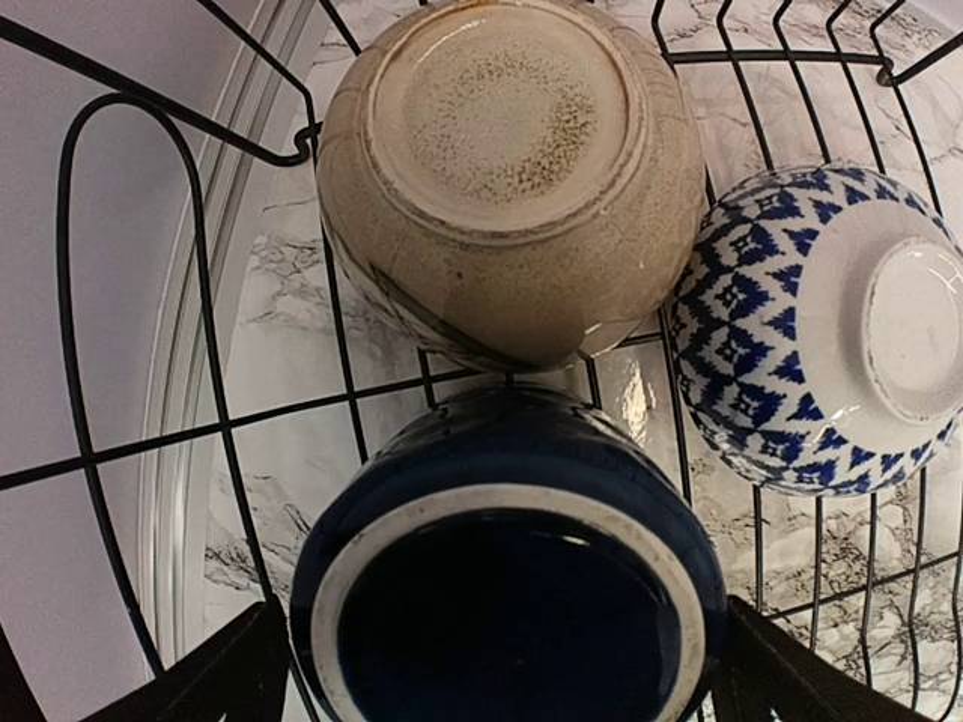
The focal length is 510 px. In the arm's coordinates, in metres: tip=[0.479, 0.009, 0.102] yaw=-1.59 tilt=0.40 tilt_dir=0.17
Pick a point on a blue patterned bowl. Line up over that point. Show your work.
Blue patterned bowl: at (817, 307)
Spot straight below the gripper: (496, 635)
Offset right in the image ≈ 0.079 m
Offset up in the image ≈ 0.068 m
Image right, in the arm's axes = (cos(yaw), sin(yaw)) = (cos(-1.59), sin(-1.59)) = (-0.019, -1.000)
Image up, in the arm's axes = (-sin(yaw), cos(yaw)) = (1.000, -0.019)
Move = offset right × image right + offset up × image up = 0.079 × (-0.019, -1.000) + 0.068 × (1.000, -0.019) = (0.066, -0.080) m
Goal = tip + move = (0.479, 0.009) + (0.066, -0.080) = (0.545, -0.071) m
Length of the move = √(0.066² + (-0.080)²) = 0.104 m
Lined up before the move (within 0.02 m)? 0.104 ≥ 0.02, so no
